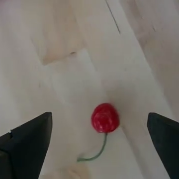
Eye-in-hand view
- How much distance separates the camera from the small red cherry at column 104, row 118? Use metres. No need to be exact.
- 0.13 metres
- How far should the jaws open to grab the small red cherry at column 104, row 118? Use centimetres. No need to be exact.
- 2 centimetres
